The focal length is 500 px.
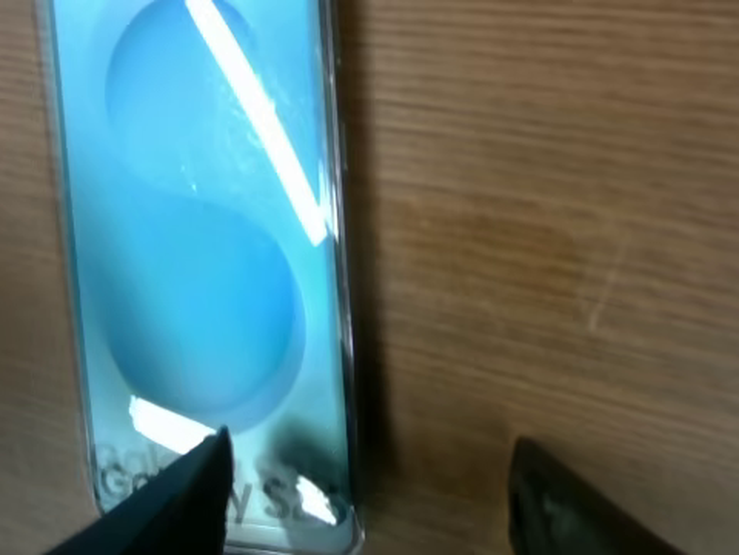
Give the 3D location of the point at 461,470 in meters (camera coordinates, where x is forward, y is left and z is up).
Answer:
(0.103, -0.019, -0.040)

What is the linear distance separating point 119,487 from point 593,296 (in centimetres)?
11.5

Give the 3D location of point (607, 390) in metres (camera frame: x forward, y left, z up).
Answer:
(0.095, -0.045, -0.022)

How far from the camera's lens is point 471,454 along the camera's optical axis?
0.103 metres

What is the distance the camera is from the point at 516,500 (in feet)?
0.294

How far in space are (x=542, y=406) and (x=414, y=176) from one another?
52mm

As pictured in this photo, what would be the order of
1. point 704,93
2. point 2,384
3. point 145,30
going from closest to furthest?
point 704,93, point 145,30, point 2,384

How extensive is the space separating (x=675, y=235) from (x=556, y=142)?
0.027 meters

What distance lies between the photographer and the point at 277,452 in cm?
10.5

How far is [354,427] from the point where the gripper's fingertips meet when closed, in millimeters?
9

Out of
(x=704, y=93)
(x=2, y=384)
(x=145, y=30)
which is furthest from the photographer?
(x=2, y=384)

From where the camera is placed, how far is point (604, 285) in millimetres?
94

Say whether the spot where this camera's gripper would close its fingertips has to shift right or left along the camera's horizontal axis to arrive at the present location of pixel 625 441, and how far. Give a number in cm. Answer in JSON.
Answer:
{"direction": "right", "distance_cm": 4.9}

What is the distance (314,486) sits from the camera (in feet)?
0.338

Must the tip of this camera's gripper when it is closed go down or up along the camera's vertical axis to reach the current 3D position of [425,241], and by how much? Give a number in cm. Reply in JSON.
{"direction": "up", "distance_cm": 4.2}

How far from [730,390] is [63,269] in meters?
0.151

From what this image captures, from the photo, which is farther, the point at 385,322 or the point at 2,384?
the point at 2,384

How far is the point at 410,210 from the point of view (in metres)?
0.103

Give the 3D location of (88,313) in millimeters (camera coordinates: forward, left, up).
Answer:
(118, 66, -9)

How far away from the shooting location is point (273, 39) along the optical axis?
0.324 feet

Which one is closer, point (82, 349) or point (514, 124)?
point (514, 124)

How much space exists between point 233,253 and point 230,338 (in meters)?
0.018

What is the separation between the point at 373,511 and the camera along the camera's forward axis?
0.358ft

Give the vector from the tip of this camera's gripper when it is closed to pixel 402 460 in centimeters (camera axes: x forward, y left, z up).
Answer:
(1.2, -0.7, -0.4)

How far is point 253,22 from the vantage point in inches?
3.93

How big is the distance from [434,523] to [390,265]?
55 millimetres

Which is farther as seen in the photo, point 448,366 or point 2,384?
point 2,384
